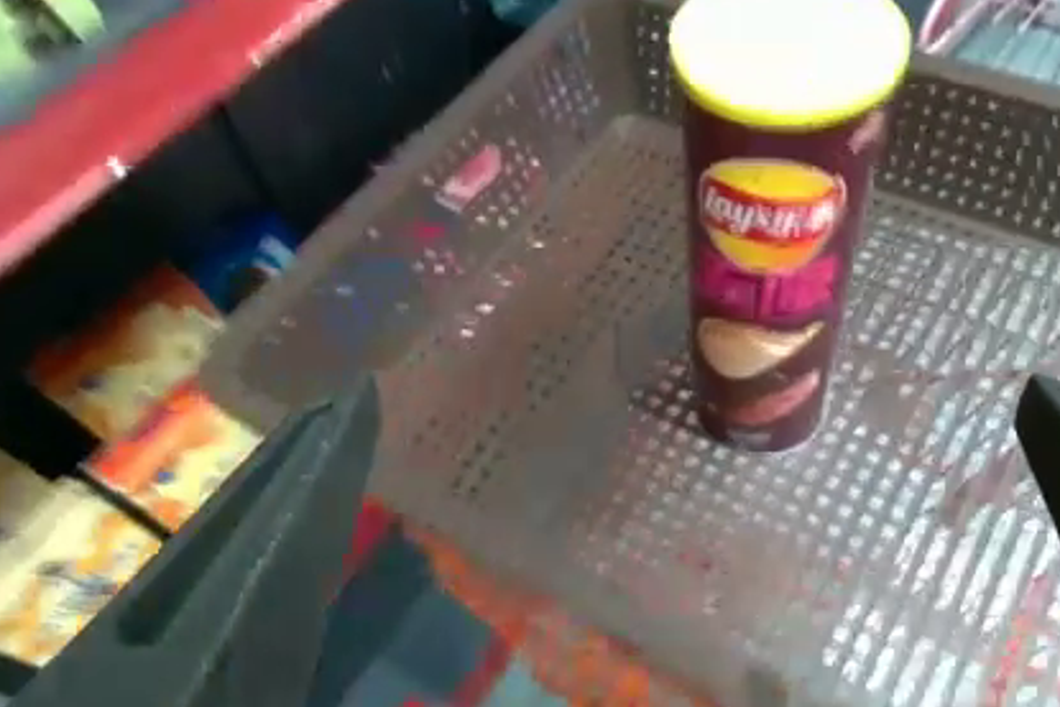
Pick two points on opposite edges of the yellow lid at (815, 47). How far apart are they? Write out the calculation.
Physical size ~ 6.7 cm
Edges: (670, 47), (910, 47)
Apparent size = 910 - 670 = 240 px
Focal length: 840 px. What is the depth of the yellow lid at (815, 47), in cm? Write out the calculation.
Distance = focal length * physical size / apparent size = 840 * 6.7 / 240 = 23.4 cm
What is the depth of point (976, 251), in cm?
45.8
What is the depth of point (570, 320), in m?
0.443
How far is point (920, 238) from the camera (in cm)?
46.5
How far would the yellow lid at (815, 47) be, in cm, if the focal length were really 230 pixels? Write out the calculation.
Distance = focal length * physical size / apparent size = 230 * 6.7 / 240 = 6.4 cm
